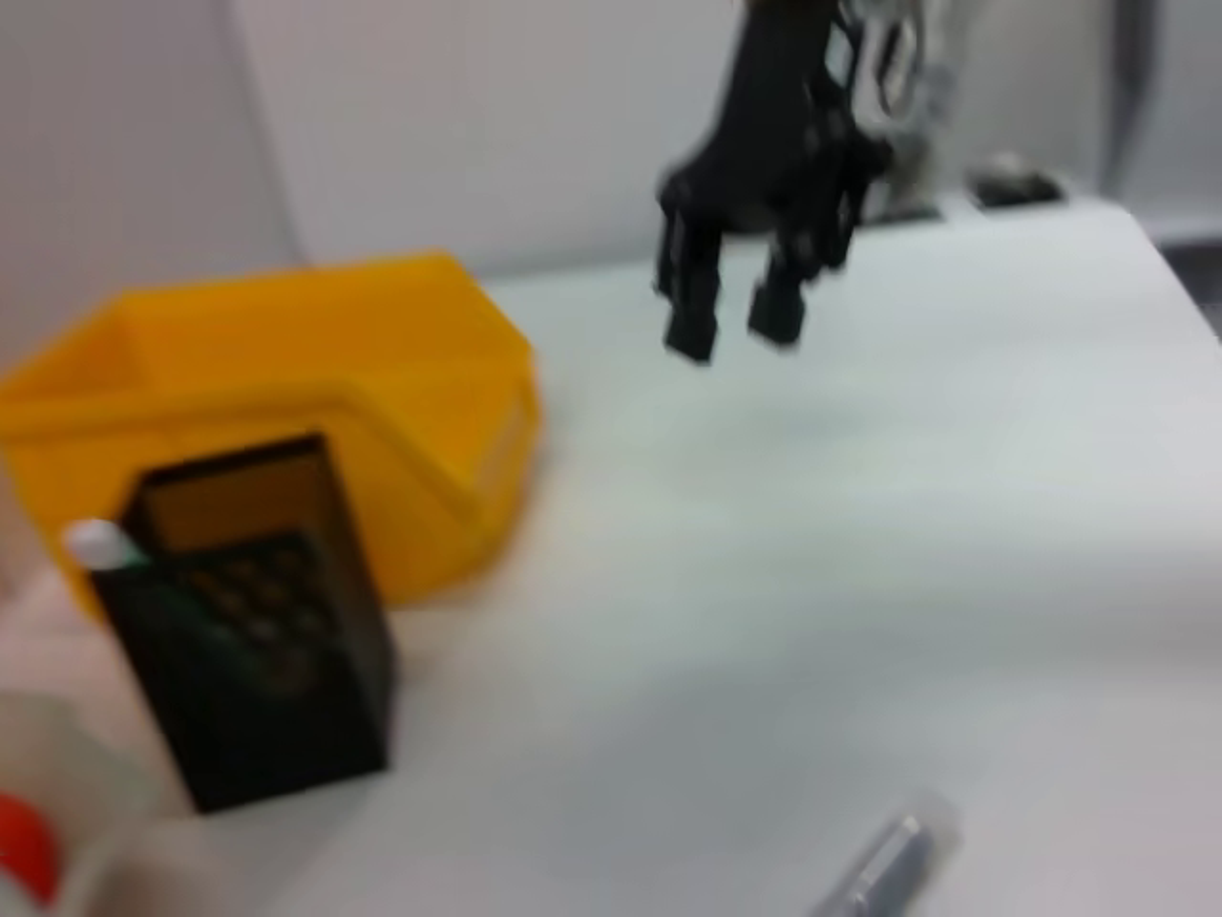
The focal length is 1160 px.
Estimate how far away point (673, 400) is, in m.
0.641
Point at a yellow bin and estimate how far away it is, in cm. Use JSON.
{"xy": [392, 358], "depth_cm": 59.3}
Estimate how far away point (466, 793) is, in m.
0.404
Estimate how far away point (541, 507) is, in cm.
56.8
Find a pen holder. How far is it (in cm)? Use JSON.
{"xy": [249, 621], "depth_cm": 37.8}
